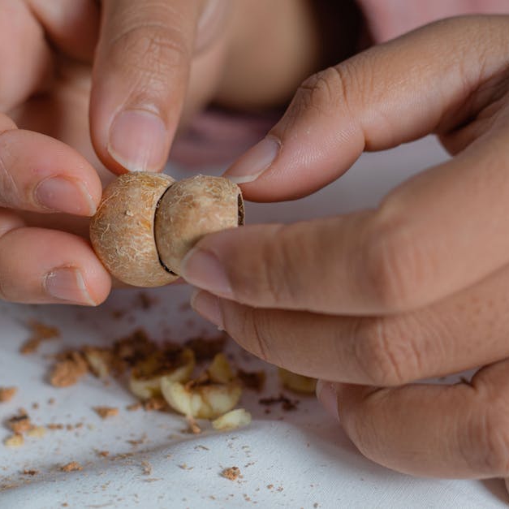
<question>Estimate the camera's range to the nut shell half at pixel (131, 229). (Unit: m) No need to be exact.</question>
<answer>From the viewpoint of this photo, the nut shell half at pixel (131, 229) is 0.23 m away.</answer>
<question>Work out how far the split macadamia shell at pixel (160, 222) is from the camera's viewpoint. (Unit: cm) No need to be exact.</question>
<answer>From the viewpoint of this photo, the split macadamia shell at pixel (160, 222) is 23 cm away.</answer>
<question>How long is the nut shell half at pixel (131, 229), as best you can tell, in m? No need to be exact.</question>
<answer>The length of the nut shell half at pixel (131, 229) is about 0.02 m.</answer>
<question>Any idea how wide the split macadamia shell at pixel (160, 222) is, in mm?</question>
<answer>In reality, the split macadamia shell at pixel (160, 222) is 20 mm wide.</answer>
